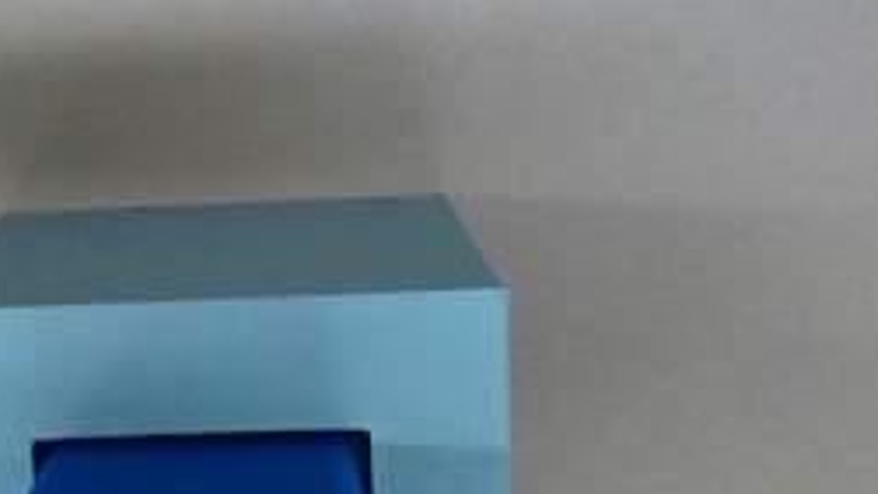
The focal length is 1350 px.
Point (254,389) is 8 centimeters above the table.
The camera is 27 centimeters above the table.
